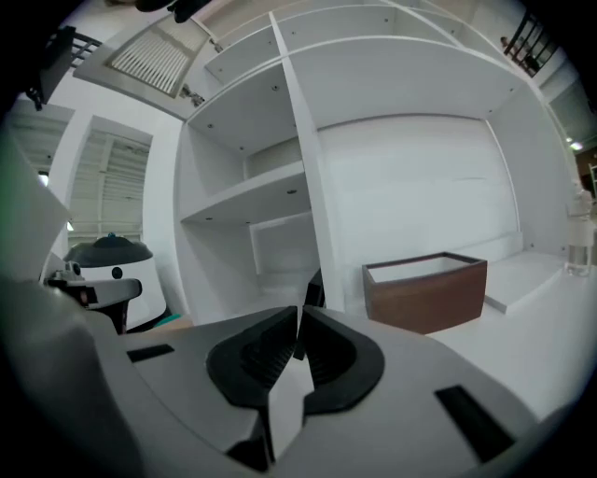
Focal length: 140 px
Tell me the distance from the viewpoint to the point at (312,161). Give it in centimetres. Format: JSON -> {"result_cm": 14.2}
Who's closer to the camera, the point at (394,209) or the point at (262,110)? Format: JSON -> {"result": "point at (262,110)"}
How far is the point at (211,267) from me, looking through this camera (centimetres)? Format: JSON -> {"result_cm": 28.8}
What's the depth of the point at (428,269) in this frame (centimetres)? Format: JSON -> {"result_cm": 20.9}
